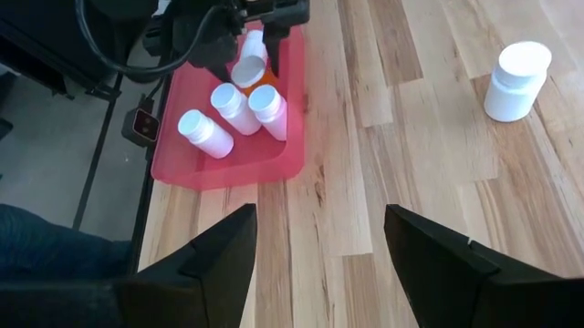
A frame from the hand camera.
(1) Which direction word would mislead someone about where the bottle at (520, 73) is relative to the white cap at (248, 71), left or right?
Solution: left
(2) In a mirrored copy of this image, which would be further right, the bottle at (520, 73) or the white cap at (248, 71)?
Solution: the white cap
